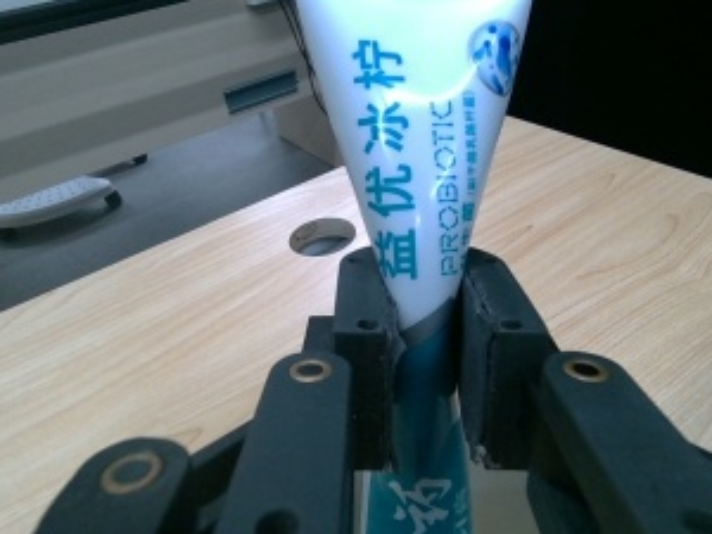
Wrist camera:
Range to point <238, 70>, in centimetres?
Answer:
About 133.6cm.
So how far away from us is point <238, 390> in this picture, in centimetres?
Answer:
About 27.4cm from the camera.
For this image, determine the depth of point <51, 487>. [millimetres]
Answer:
242mm or so.
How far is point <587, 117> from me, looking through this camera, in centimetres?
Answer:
It's roughly 129.7cm from the lens.
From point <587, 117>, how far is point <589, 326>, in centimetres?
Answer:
119.9cm
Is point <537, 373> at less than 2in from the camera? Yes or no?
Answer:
no
